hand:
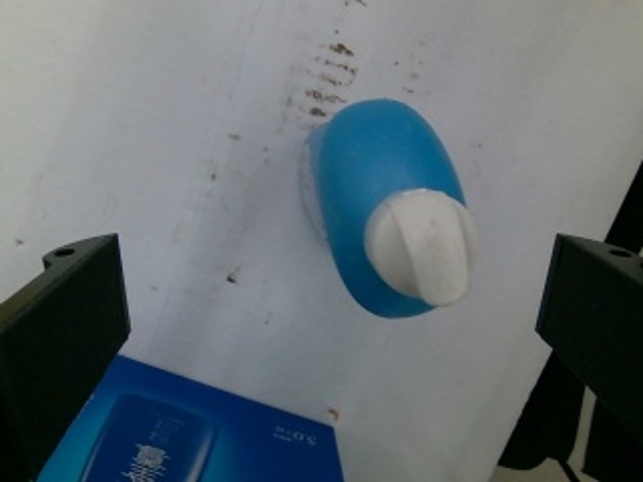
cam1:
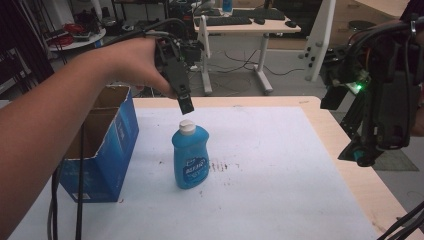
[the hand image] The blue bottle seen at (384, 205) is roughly 0.050 metres across.
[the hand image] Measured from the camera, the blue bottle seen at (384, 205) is 0.134 metres away.
